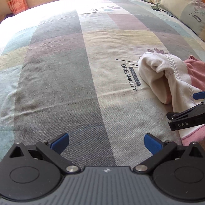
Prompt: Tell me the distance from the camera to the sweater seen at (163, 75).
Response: 279mm.

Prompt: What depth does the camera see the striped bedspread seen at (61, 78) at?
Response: 314mm.

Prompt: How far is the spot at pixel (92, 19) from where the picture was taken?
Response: 510mm.

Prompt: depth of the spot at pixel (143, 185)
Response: 45mm.

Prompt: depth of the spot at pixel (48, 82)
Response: 307mm.

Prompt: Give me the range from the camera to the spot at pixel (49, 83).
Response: 305mm.

